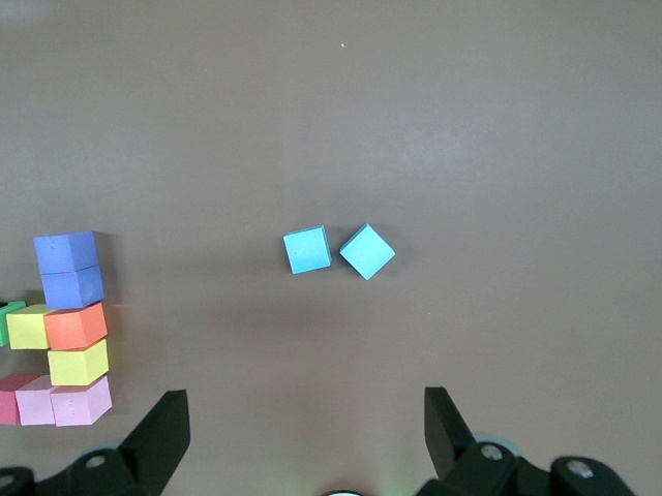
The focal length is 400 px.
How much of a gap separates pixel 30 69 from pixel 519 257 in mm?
853

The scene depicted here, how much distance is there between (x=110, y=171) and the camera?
0.67 meters

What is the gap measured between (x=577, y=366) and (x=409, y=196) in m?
0.41

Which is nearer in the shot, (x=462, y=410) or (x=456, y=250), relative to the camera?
(x=456, y=250)

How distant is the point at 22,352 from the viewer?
0.73m

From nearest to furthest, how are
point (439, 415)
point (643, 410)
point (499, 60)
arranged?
1. point (439, 415)
2. point (499, 60)
3. point (643, 410)

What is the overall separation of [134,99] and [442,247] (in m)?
0.55

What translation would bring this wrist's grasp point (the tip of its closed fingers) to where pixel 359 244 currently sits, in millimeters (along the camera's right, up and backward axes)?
(50, 68, -443)

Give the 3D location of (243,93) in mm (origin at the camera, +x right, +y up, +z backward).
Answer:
(-143, 248, -633)

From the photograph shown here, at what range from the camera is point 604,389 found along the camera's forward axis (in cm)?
67.2

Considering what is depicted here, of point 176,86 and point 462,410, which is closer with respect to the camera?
point 176,86

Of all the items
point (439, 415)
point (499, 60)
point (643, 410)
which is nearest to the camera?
point (439, 415)

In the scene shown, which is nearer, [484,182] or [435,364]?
[484,182]

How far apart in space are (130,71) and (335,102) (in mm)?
334

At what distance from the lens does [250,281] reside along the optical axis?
68.0 centimetres

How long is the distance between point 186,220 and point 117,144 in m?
0.17

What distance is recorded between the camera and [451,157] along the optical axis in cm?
63.0

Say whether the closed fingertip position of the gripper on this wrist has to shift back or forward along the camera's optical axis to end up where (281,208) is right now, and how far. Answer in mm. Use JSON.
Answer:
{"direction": "forward", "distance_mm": 494}

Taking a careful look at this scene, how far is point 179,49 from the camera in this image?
2.059 feet

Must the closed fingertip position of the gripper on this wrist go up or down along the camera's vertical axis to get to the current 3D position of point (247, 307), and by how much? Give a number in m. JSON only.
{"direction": "down", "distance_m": 0.040}

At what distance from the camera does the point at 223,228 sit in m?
0.67

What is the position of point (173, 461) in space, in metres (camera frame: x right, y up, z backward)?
(-0.055, -0.073, -0.136)

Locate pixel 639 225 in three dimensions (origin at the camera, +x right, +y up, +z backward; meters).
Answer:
(0.485, 0.038, -0.628)

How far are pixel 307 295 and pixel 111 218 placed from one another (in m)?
0.36

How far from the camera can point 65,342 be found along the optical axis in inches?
25.58

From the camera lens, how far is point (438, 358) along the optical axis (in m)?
0.68

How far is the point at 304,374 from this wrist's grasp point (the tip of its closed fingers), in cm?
56.1
